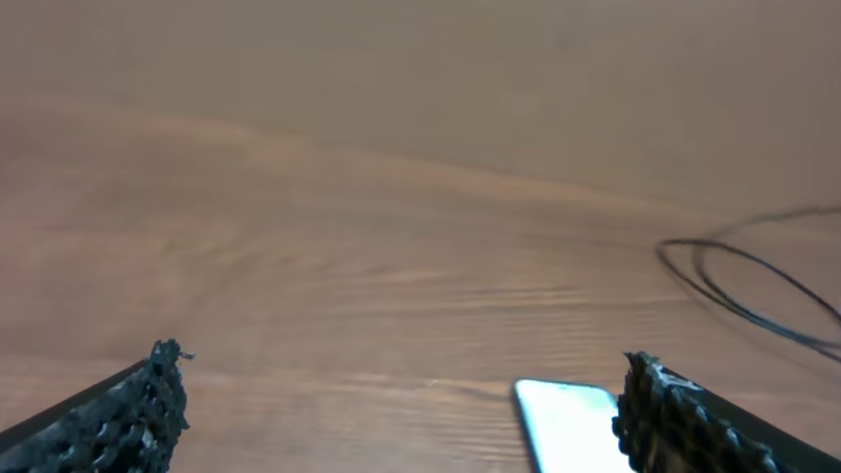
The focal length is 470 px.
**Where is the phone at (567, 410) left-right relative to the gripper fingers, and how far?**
108 mm right.

